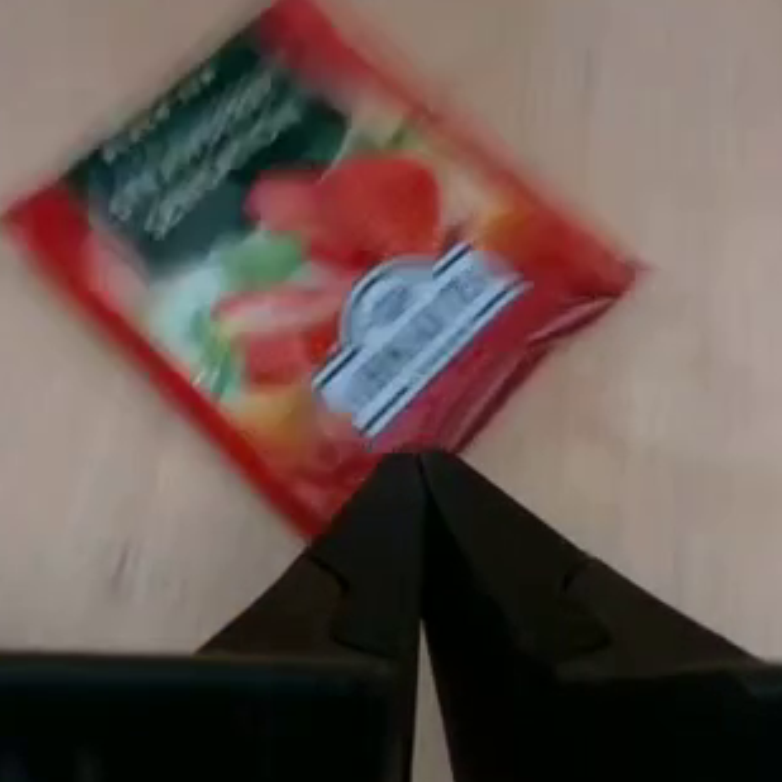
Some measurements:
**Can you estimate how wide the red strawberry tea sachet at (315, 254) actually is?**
7.5 cm

